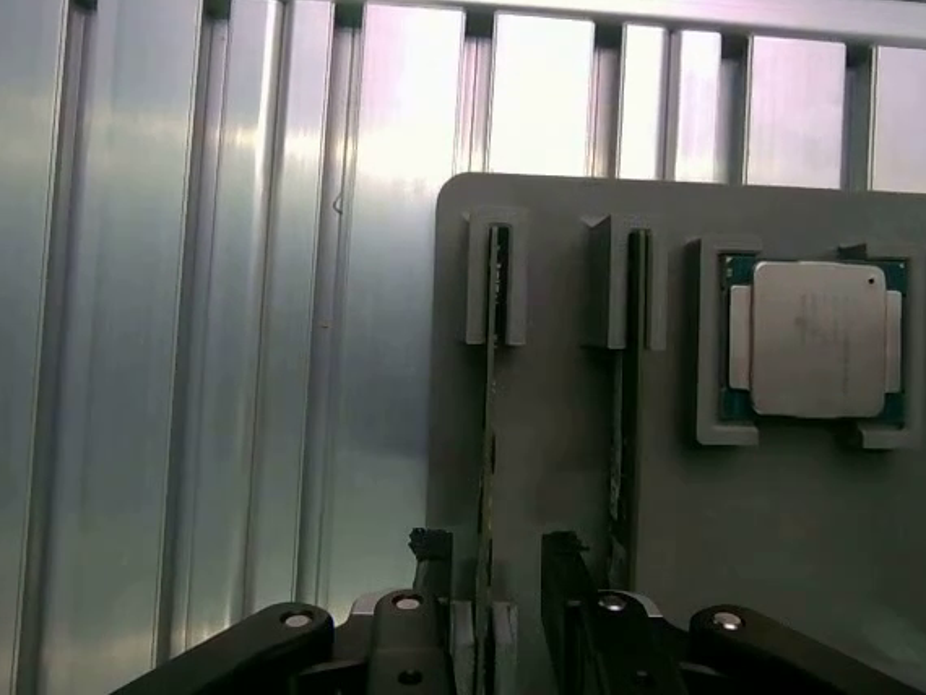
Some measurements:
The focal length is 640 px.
Mirror this picture across its vertical midline: is the grey holder block near <707, 249> now left or right of centre?
A) left
B) right
A
To get the square silver processor chip near <819, 312> more centred, should the arm rotate the camera a bit right?
A) no
B) yes
B
